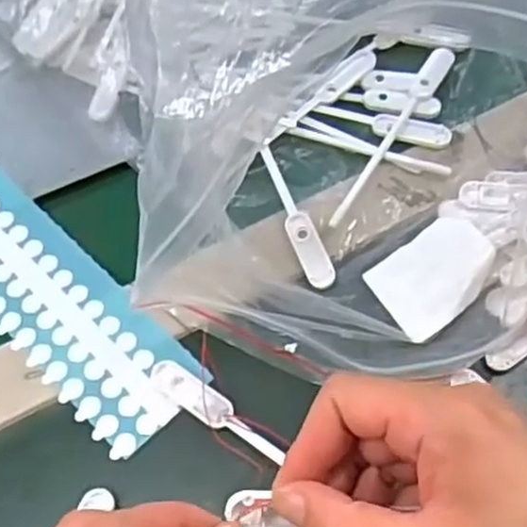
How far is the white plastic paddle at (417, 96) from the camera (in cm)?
41.5
